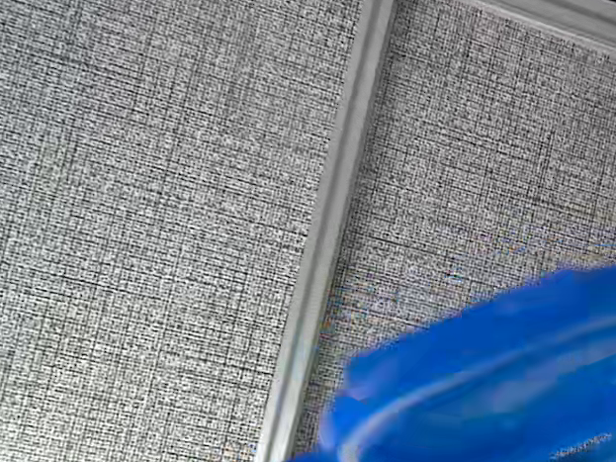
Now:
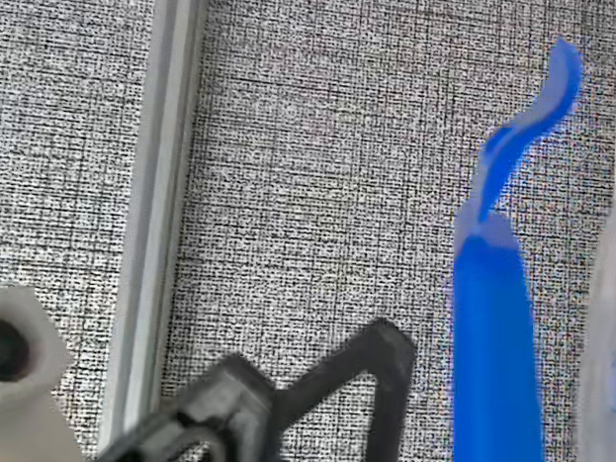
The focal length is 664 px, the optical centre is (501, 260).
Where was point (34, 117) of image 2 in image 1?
[208, 250]
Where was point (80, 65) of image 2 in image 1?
[249, 211]
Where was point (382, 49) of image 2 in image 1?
[493, 226]
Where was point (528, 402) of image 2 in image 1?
moved
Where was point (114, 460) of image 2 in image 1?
moved
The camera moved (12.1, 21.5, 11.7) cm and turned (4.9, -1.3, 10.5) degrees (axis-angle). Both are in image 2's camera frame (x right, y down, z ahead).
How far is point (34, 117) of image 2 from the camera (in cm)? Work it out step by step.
In image 1: (208, 250)
Lens distortion: small, but non-square pixels can throw off triangulation
Depth by eye ≈ 55.9 cm
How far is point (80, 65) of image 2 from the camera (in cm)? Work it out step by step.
In image 1: (249, 211)
Lens distortion: small, but non-square pixels can throw off triangulation
Depth by eye ≈ 57.1 cm
